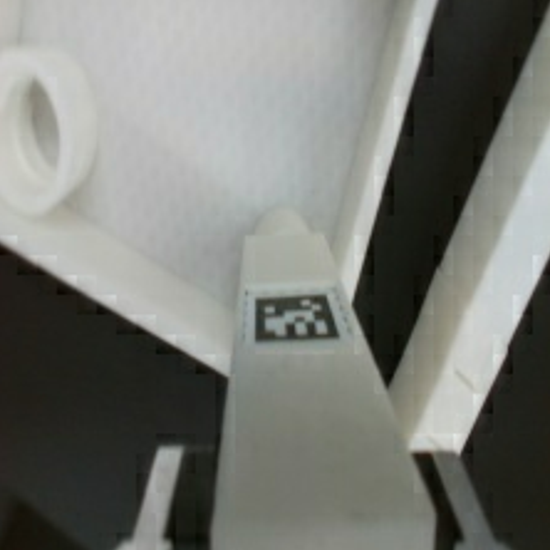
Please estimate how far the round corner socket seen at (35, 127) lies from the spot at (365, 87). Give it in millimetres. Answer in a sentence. The spot at (365, 87) lies at a distance from the round corner socket seen at (35, 127) of about 139 mm.
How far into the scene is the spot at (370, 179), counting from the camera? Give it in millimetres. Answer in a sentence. The scene depth at the spot at (370, 179) is 147 mm.
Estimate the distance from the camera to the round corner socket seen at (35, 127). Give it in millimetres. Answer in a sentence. The depth of the round corner socket seen at (35, 127) is 165 mm.
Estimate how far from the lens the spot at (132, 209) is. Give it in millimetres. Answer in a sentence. The photo places the spot at (132, 209) at a depth of 175 mm.
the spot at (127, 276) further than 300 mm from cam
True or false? false
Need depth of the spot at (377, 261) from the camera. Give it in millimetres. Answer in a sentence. The camera is separated from the spot at (377, 261) by 185 mm.
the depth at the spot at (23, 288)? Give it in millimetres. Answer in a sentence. The scene depth at the spot at (23, 288) is 184 mm.
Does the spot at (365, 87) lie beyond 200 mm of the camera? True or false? false
